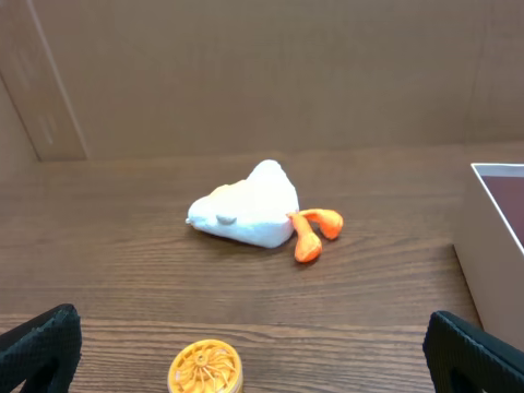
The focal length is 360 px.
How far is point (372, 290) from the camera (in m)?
0.320
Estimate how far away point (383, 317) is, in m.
0.294
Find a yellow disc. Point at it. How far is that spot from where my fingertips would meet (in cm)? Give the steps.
Where the fingertips would meet: at (252, 323), depth ≈ 9.5 cm
Yellow disc: at (206, 365), depth ≈ 24.6 cm
Ahead = object depth − fingertip depth = 24.6 − 9.5 = 15.1 cm
Right of the fingertips ≈ -3.3 cm
Down from the fingertips ≈ 8.3 cm
Straight-line distance = √(ahead² + right² + down²) = √(15.1² + (-3.3)² + 8.3²) = 17.5 cm
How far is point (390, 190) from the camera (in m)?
0.466
